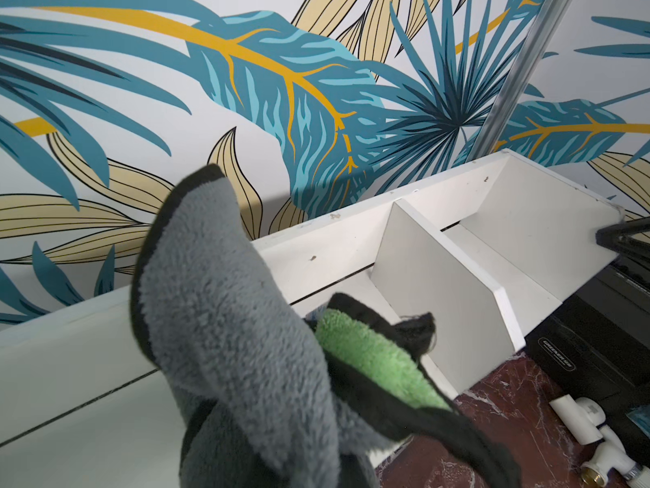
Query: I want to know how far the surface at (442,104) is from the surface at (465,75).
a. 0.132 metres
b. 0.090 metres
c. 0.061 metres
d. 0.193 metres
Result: c
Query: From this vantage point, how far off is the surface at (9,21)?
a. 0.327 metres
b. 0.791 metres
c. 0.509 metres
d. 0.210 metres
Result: d
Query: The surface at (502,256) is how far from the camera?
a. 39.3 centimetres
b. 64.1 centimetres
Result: a
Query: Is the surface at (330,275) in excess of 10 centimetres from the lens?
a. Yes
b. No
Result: a
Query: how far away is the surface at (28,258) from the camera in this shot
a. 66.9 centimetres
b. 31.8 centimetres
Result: b
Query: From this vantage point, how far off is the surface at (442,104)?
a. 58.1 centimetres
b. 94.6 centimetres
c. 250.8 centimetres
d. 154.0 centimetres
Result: a
